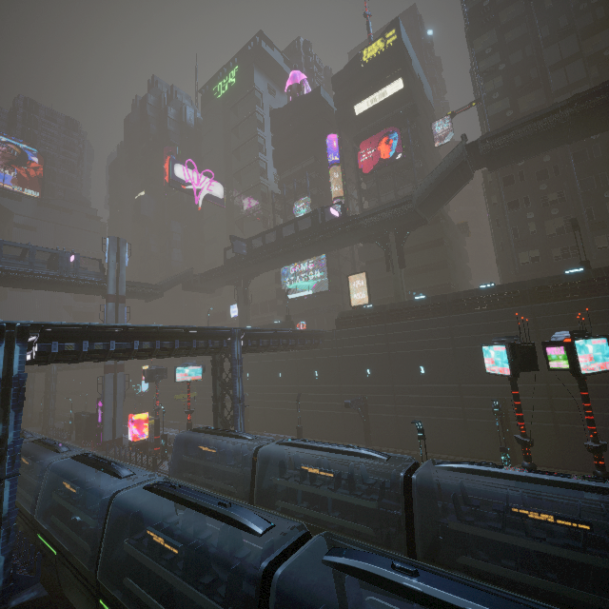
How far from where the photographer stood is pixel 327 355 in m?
34.6

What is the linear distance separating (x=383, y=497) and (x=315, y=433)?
23589mm

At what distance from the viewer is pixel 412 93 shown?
143ft

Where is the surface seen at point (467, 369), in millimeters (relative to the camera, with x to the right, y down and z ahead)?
(13985, 5586, 26094)

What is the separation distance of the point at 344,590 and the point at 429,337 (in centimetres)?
1998

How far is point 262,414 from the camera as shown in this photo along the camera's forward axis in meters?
40.3

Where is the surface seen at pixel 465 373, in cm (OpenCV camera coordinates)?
(1385, 593, 2616)

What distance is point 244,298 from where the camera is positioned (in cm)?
4953

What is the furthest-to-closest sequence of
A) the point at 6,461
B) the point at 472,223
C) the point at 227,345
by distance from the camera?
1. the point at 472,223
2. the point at 227,345
3. the point at 6,461

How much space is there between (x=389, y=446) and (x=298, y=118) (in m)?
54.8

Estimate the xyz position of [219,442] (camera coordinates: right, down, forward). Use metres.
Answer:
(-5.81, 9.44, 20.77)

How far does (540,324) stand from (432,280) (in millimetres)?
16179

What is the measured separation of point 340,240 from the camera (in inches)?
1491

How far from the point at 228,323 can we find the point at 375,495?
6025 cm

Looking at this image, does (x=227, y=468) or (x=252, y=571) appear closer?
(x=252, y=571)

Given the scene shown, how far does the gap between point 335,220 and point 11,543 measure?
34.9 m

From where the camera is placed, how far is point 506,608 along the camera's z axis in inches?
193

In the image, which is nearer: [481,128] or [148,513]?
[148,513]

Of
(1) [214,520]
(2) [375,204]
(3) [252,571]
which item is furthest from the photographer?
(2) [375,204]

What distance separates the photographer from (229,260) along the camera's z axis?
47844mm

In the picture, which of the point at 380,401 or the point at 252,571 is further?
the point at 380,401

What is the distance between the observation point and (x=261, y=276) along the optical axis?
64.2 m

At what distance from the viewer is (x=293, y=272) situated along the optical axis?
2066 inches
